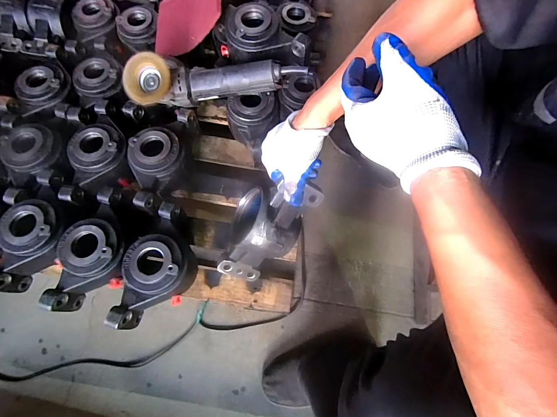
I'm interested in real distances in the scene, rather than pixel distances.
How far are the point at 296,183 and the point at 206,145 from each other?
13.34 inches

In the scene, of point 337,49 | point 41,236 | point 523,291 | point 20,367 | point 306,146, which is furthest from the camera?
point 337,49

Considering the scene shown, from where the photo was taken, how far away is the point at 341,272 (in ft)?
2.27

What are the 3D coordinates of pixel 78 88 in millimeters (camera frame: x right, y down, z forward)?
(-431, -258, 622)

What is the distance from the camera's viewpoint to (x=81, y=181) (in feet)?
1.85

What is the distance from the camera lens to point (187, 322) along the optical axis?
2.129ft

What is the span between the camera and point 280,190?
455 mm

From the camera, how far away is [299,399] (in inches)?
22.72

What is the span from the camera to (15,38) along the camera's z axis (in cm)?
68.7

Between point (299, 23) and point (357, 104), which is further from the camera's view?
point (299, 23)

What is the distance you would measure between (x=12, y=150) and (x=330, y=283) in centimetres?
70.8

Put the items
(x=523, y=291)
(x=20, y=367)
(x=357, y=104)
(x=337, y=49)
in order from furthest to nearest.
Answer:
(x=337, y=49) → (x=20, y=367) → (x=357, y=104) → (x=523, y=291)

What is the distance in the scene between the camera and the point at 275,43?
1.861 ft

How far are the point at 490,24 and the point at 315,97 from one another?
0.634 feet

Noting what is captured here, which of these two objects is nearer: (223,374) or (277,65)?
(277,65)

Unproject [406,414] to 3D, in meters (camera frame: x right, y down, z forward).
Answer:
(0.087, 0.140, 0.196)

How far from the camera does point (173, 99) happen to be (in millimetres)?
593

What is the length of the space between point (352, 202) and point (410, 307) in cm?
28.3

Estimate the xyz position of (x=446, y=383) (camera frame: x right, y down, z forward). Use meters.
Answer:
(0.121, 0.126, 0.207)

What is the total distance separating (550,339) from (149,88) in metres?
0.65

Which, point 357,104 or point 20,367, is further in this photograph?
point 20,367

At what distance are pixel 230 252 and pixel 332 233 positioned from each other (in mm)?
295

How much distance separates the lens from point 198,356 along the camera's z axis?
0.63 metres
